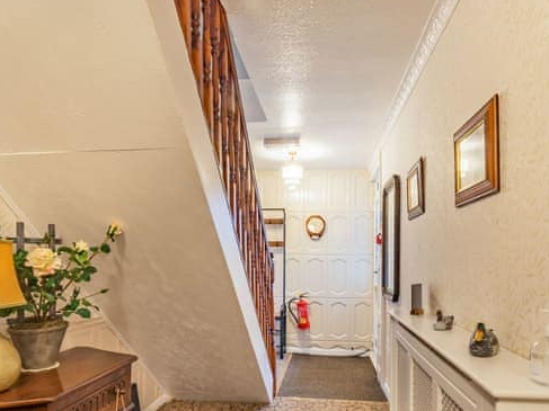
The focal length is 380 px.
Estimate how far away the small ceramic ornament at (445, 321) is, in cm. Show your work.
Opposite edges: (440, 309), (440, 331)
Actual size ≈ 9.7 cm
Size in pixels = 331 − 309 = 22 px
Depth = focal length × actual size / size in pixels = 380 × 9.7 / 22 = 167.5 cm
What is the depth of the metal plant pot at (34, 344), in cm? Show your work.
Opposite edges: (7, 329), (67, 329)
Actual size ≈ 24.5 cm
Size in pixels = 67 − 7 = 60 px
Depth = focal length × actual size / size in pixels = 380 × 24.5 / 60 = 155.2 cm
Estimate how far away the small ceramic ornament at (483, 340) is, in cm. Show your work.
Opposite edges: (482, 322), (482, 358)
Actual size ≈ 11.6 cm
Size in pixels = 358 − 322 = 36 px
Depth = focal length × actual size / size in pixels = 380 × 11.6 / 36 = 122.4 cm
